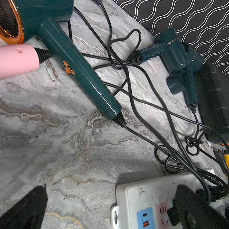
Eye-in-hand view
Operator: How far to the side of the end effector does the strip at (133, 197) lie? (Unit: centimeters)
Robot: right 3.1
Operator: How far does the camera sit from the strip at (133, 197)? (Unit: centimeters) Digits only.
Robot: 19.8
